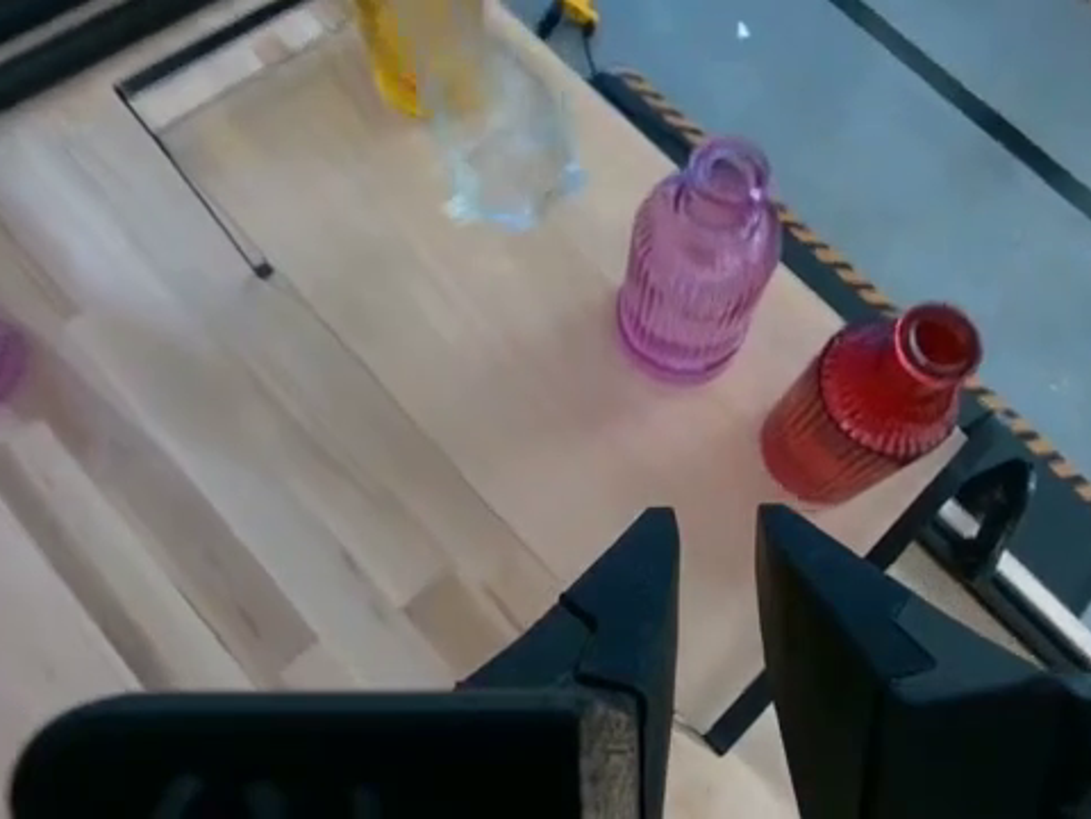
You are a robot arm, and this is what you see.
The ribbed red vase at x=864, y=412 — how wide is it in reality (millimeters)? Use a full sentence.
The width of the ribbed red vase at x=864, y=412 is 55 mm.
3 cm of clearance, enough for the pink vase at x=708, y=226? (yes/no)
No.
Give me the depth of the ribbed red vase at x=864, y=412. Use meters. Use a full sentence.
From where the picture was taken, the ribbed red vase at x=864, y=412 is about 0.267 m away.
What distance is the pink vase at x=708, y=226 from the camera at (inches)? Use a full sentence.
Seen from the camera, the pink vase at x=708, y=226 lies at a depth of 10.5 in.
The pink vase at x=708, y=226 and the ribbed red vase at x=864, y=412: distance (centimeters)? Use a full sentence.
Measured point to point, the pink vase at x=708, y=226 and the ribbed red vase at x=864, y=412 are 8.8 cm apart.
